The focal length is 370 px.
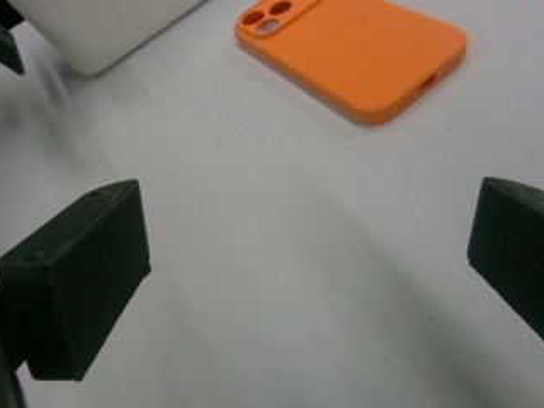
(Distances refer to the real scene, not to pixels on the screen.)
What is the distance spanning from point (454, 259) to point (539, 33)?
14.0 centimetres

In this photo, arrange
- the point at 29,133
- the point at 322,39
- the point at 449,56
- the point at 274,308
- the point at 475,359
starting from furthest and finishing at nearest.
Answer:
the point at 29,133 > the point at 322,39 > the point at 449,56 > the point at 274,308 > the point at 475,359

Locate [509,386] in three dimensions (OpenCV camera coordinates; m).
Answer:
(0.076, 0.059, 0.116)

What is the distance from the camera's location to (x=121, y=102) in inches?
11.18

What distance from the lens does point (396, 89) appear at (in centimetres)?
18.6

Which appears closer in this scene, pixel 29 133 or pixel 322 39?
pixel 322 39

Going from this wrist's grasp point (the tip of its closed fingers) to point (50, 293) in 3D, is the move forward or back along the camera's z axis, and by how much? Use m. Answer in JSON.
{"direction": "back", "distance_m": 0.050}

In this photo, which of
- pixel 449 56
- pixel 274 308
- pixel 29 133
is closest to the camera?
pixel 274 308

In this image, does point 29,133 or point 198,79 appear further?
point 29,133

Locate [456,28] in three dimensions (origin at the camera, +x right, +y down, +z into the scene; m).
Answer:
(0.100, -0.095, 0.196)

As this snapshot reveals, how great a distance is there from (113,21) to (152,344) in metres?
0.25

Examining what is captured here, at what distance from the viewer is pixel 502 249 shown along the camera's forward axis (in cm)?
8.5

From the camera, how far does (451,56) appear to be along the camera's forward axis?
0.615 ft

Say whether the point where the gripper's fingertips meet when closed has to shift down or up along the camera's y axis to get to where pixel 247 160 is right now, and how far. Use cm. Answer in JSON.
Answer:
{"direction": "up", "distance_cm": 3.1}

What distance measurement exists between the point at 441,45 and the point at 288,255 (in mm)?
138

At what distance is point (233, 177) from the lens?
8.06 inches

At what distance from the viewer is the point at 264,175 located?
198 millimetres

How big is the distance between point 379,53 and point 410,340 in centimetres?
15.2

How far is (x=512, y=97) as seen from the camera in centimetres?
17.4

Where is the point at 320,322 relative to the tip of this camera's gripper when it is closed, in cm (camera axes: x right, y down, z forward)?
(0.8, 4.1, 3.5)

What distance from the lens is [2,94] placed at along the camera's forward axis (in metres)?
0.36

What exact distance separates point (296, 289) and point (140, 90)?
20.8cm

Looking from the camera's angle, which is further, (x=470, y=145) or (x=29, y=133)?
(x=29, y=133)

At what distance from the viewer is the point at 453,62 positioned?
0.19 metres

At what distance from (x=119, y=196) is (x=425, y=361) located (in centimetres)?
11.3

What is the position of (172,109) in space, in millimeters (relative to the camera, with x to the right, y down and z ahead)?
(-69, -65, 258)

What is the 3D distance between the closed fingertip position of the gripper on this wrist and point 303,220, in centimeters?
6.3
